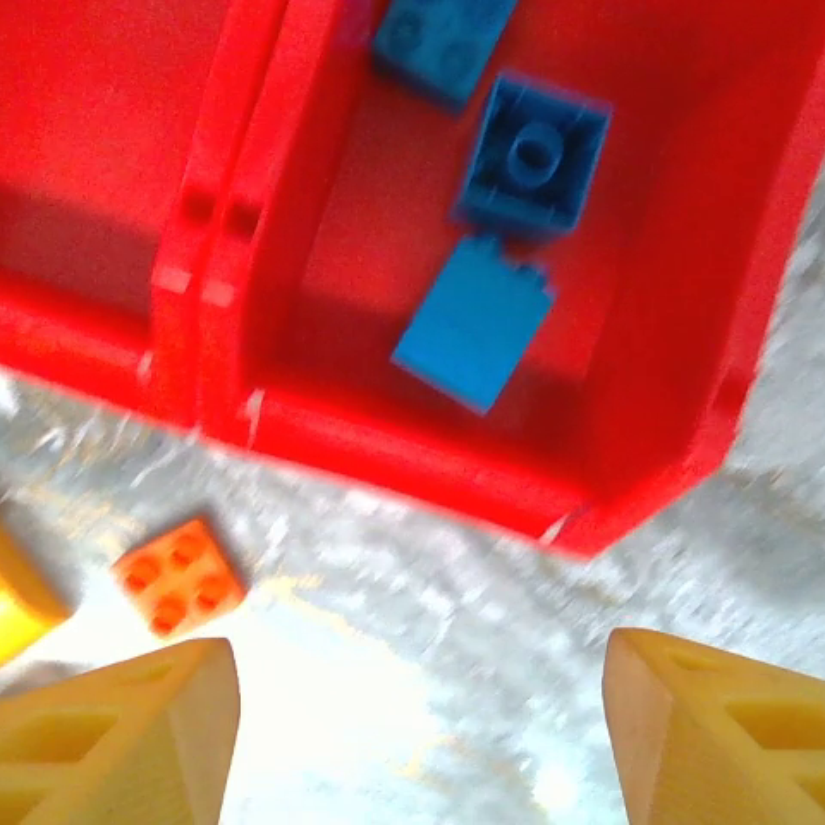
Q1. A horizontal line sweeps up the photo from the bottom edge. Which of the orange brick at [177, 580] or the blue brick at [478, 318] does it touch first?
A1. The orange brick

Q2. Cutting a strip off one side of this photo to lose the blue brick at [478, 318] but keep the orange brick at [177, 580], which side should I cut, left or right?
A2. Right

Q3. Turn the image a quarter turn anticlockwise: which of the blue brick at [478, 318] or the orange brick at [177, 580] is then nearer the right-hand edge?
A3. The orange brick

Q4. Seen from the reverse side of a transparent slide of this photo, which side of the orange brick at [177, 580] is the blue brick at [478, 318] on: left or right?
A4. Left

